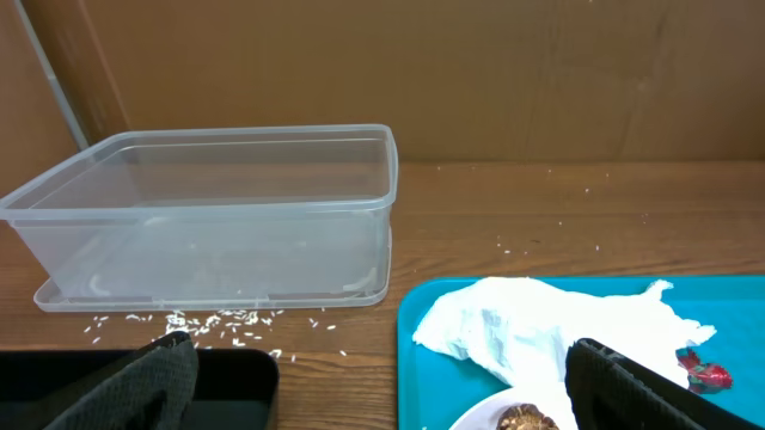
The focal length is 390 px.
<question>What planar nudge makes the fingers point straight at the white shallow bowl @ x=548, y=395, in cm? Roughly is fine. Spell it out.</question>
<answer>right: ten centimetres; down: thirteen centimetres</answer>
<question>Left of the end effector or right of it, where's the big teal serving tray @ x=445, y=384?</question>
<answer>right</answer>
<question>Which way must you shift to be aligned with the white napkin @ x=508, y=323: left or right?</question>
<answer>right</answer>
